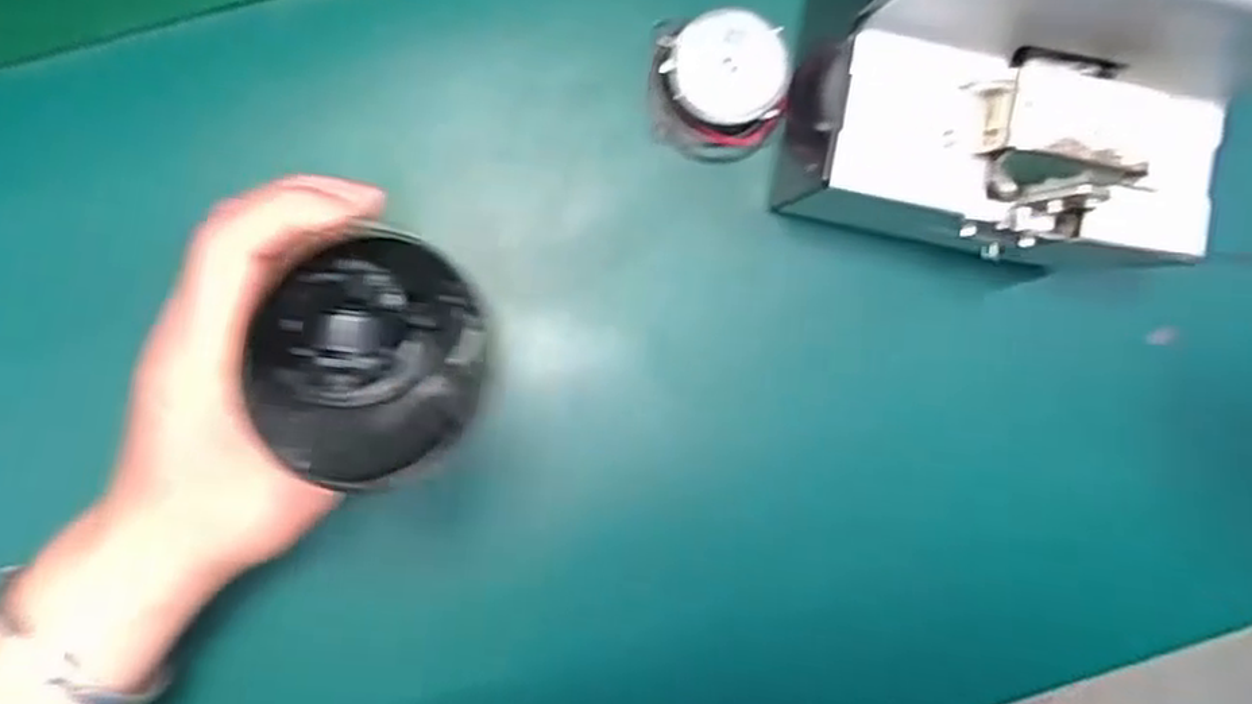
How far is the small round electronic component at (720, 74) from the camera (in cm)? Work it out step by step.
Edges: (720, 7), (720, 161)
Physical size ≈ 6.0 cm
Apparent size = 161 − 7 = 154 px
Focal length ≈ 980 px
Distance from the camera = focal length × physical size / apparent size = 980 × 6.0 / 154 = 38.2 cm
